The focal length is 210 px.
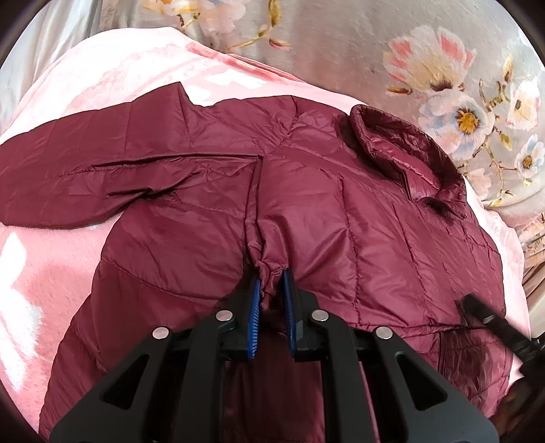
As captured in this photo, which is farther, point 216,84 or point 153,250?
point 216,84

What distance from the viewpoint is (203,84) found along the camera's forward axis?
0.872 ft

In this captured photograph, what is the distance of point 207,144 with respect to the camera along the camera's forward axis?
6.50 inches

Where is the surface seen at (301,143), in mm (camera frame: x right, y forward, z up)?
(30, 209, 81)

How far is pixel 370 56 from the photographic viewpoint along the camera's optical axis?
0.266 metres

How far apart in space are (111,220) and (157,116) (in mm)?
110

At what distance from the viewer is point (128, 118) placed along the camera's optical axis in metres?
0.161

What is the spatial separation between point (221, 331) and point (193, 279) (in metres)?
0.042

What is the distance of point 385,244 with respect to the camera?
0.449 feet

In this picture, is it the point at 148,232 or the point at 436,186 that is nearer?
the point at 148,232

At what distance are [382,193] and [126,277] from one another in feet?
0.744

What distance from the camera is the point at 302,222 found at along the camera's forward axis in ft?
0.416

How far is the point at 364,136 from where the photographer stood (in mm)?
221

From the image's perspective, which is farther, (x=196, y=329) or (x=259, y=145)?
(x=259, y=145)

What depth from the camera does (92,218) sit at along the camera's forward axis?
0.105 metres

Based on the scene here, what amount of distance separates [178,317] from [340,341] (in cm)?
7.3

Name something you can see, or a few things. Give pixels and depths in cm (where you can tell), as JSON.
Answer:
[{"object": "maroon quilted jacket", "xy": [341, 211], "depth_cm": 14.2}, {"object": "collar", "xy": [408, 149], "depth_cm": 27.8}, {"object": "grey floral bedspread", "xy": [341, 40]}, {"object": "pink blanket", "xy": [51, 265]}]

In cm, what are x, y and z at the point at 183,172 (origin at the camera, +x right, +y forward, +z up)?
(-6.5, 14.1, 3.5)
